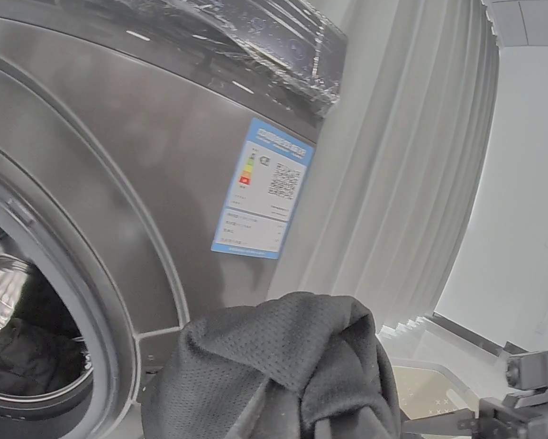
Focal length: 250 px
Q1. What's the camera's distance to pixel <316, 84>?
A1. Looks like 7.5in.

Q2. Can you tell me which is farther away, pixel <496, 282> or pixel <98, 264>?
A2. Pixel <496, 282> is further.

Q3. Between pixel <496, 282> and pixel <98, 264>, what's the distance?
A3. 96.2in or so.

Q4. What is the direct line distance between pixel <450, 36> and pixel <192, 215>?
A4. The distance is about 66.1in.

Q5. How far does the camera sit from pixel <90, 105>?
A5. Pixel <90, 105> sits about 5.0in away.

Q6. Please identify which of pixel <192, 215> and pixel <450, 36> is nearest the camera.
A6. The closer one is pixel <192, 215>.

Q7. I want to know how far pixel <492, 305> is from the camera.
A7. Pixel <492, 305> sits about 59.5in away.

Q8. Quick check: how far is pixel <90, 105> from pixel <492, 305>?
A8. I get 98.4in.

